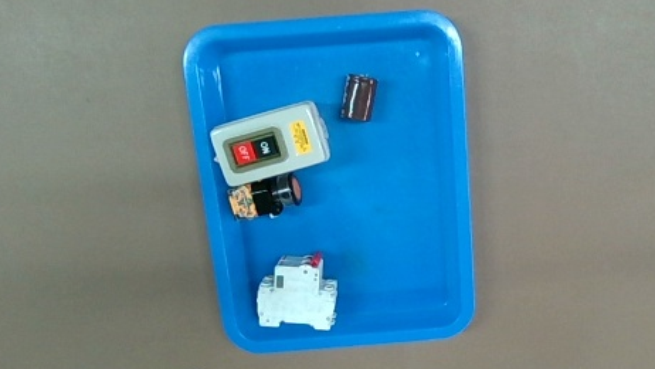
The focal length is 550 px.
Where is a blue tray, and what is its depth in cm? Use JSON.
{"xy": [384, 210], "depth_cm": 58.0}
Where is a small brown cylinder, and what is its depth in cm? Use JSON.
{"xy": [359, 95], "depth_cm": 52.9}
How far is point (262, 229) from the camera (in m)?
0.580
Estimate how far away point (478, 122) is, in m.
0.563
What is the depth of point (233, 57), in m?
0.540
